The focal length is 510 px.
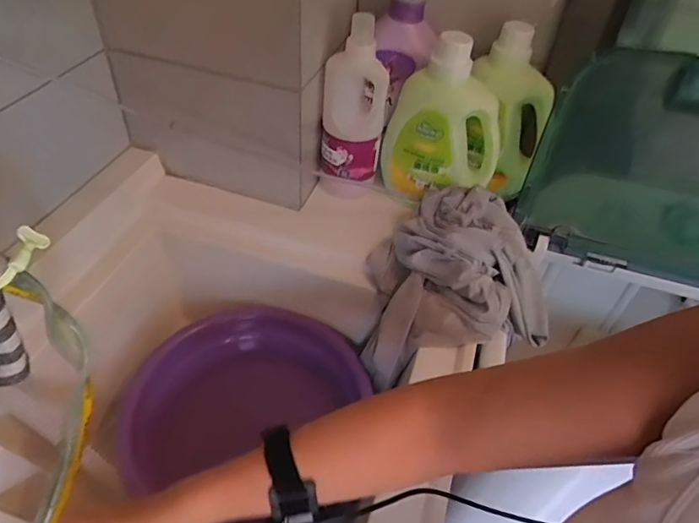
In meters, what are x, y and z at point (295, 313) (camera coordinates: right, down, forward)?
(-0.087, 0.084, 0.816)

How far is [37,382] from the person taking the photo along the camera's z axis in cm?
64.0

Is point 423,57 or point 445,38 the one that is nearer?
point 445,38

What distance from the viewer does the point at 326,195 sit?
0.85 meters

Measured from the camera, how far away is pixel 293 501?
38.5 cm

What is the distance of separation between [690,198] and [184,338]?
0.86 metres

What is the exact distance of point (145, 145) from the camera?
83.0 centimetres

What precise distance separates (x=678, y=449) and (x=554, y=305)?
91.1cm

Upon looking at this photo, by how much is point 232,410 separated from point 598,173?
2.342 ft

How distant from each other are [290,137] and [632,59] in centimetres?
45.1

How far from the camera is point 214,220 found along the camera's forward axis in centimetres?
78.4

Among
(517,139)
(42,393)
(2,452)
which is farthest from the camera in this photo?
(517,139)

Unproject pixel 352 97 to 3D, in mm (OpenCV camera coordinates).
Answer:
(4, -250, 777)

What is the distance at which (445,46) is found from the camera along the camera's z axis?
708mm

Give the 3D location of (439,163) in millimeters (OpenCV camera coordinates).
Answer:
(137, -150, 784)

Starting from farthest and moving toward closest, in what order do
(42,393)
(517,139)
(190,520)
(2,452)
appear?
1. (517,139)
2. (42,393)
3. (2,452)
4. (190,520)

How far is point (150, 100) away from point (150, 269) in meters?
0.26

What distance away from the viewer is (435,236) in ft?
2.32

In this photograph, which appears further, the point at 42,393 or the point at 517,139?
the point at 517,139

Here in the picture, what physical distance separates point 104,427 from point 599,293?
0.89 m

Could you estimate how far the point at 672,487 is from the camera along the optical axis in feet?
0.78

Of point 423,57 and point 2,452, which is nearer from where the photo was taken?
point 2,452

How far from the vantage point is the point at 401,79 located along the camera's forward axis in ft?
2.62
